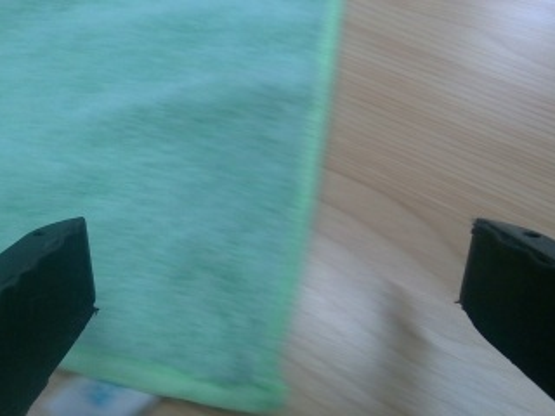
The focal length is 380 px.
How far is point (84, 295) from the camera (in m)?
0.080
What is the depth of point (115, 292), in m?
0.122
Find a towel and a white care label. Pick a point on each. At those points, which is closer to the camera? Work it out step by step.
Towel: at (127, 115), depth ≈ 15.5 cm
White care label: at (87, 397), depth ≈ 10.8 cm
Comparison: 10.8 < 15.5
Closer to the camera: white care label
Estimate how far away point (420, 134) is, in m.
0.144
